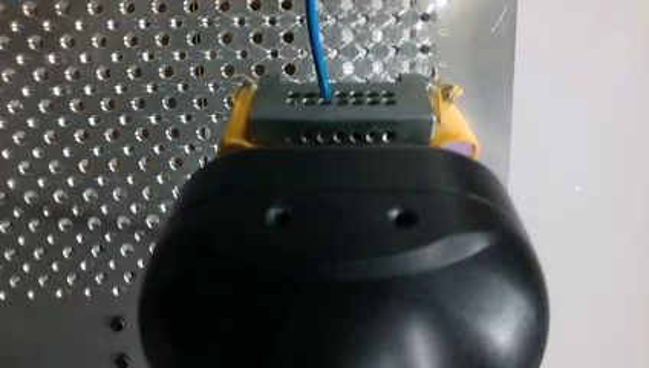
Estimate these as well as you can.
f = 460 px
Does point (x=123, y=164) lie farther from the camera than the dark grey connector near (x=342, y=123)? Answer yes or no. yes
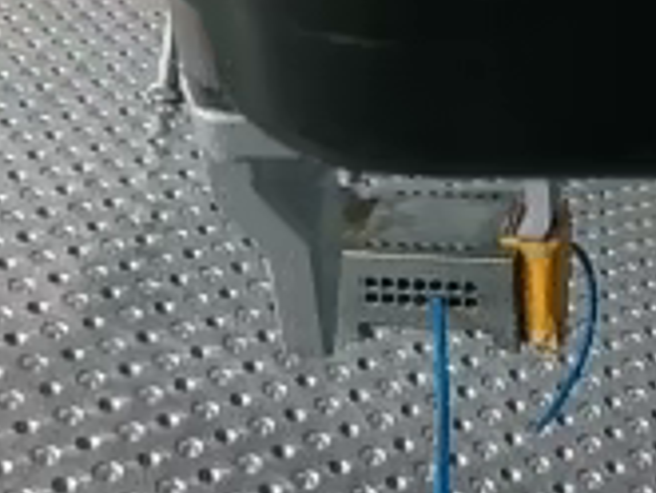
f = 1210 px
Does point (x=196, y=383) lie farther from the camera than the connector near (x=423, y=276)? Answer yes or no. yes
